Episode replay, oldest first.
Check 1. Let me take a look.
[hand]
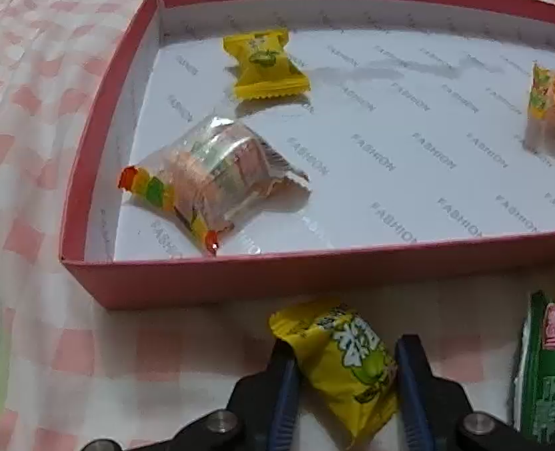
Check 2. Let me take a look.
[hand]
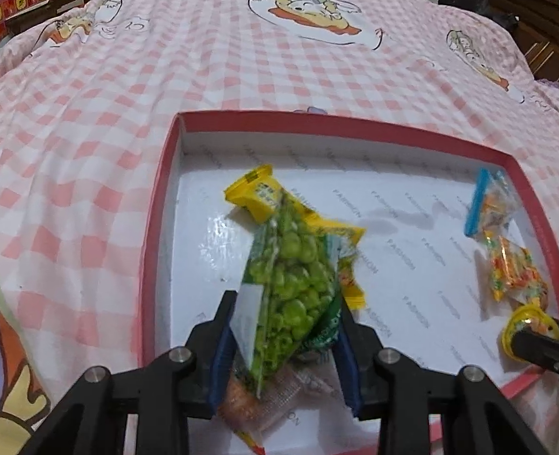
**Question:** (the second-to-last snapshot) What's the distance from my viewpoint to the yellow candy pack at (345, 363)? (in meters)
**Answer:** 0.100 m, roughly.

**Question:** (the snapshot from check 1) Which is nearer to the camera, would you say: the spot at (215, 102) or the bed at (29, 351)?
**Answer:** The closer one is the bed at (29, 351).

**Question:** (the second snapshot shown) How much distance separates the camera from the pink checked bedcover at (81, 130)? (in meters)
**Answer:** Maybe 0.163 m.

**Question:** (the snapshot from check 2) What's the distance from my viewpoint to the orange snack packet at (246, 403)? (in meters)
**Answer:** Roughly 0.089 m from the viewpoint.

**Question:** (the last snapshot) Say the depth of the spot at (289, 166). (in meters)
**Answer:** 0.179 m from the camera.

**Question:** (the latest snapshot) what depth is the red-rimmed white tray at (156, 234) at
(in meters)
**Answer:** Close to 0.119 m.

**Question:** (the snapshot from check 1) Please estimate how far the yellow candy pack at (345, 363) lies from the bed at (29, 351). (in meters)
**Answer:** 0.109 m or so.

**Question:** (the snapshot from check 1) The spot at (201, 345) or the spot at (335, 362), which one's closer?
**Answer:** The spot at (335, 362) is the nearer one.

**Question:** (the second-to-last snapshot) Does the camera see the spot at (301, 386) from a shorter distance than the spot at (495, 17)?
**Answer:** Yep.

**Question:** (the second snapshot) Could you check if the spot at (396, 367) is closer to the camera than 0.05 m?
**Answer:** Nope.

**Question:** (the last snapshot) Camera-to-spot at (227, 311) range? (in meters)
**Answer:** That's 0.099 m.

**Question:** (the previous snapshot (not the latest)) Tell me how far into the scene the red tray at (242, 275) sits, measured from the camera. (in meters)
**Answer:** Somewhere near 0.109 m.

